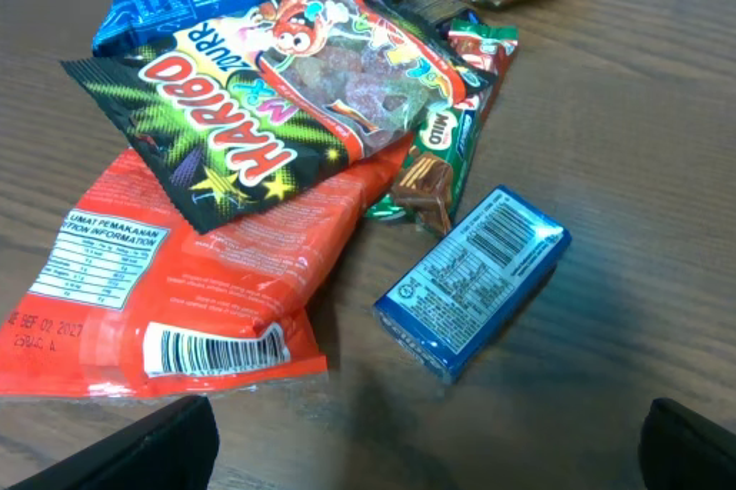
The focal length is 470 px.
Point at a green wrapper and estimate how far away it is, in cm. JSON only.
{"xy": [436, 157], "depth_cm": 20.5}
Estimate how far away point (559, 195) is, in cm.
22.3
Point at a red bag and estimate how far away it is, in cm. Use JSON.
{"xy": [179, 286], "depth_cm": 14.5}
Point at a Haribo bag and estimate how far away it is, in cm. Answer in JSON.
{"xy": [236, 106], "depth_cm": 19.7}
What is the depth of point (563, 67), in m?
0.266
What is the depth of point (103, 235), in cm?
15.3
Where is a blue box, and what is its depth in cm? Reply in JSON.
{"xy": [473, 279], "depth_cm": 17.5}
